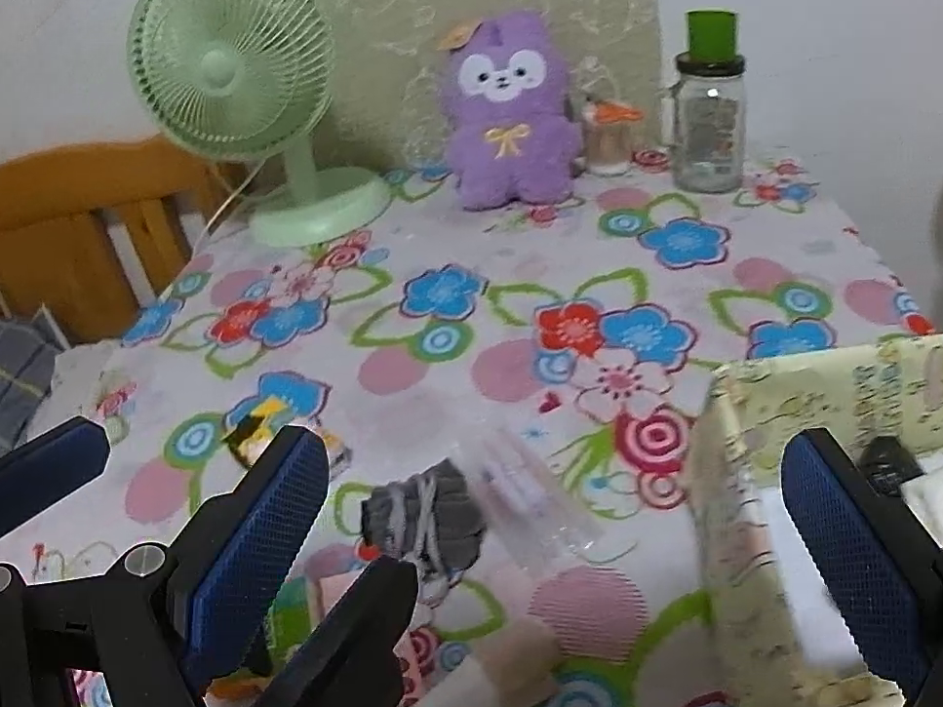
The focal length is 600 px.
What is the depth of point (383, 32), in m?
0.660
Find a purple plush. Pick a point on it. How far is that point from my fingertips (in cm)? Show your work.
Where the fingertips would meet: pixel (558, 434), depth ≈ 12.9 cm
Purple plush: pixel (506, 82), depth ≈ 60.1 cm
Forward = object depth − fingertip depth = 60.1 − 12.9 = 47.2 cm
Right of the fingertips ≈ -4.9 cm
Down from the fingertips ≈ -23.0 cm
Distance = √(forward² + right² + down²) = √(47.2² + (-4.9)² + (-23.0)²) = 52.7 cm
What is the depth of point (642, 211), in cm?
59.1
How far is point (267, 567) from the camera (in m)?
0.082
